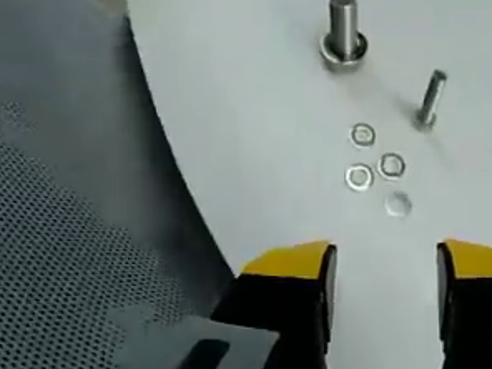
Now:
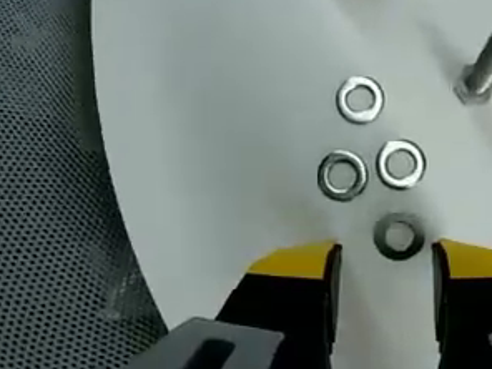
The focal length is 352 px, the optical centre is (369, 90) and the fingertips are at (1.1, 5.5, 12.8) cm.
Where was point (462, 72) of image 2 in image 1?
[415, 115]
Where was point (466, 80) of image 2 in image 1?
[418, 116]
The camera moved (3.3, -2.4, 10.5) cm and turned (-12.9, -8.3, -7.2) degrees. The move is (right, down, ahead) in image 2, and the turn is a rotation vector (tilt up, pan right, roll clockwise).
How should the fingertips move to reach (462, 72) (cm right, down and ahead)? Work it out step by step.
In image 1: (415, 115)
Lens distortion: too large to triangulate
Estimated depth ≈ 14.7 cm
Right of the camera = (x − centre x) × depth ÷ focal length = (462 − 369) × 14.7 ÷ 352 = 3.9 cm
Down from the camera = (y − centre y) × depth ÷ focal length = (72 − 90) × 14.7 ÷ 352 = -0.8 cm
From the fingertips = (right, down, depth) − fingertips = (3.9, -0.8, 14.7) − (1.1, 5.5, 12.8) = (2.8, -6.3, 1.9) cm
Between the fingers? no
